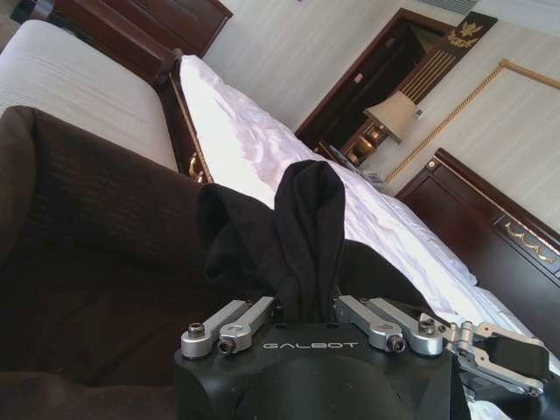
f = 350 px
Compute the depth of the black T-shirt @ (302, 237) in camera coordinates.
About 176 mm

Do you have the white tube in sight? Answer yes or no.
No

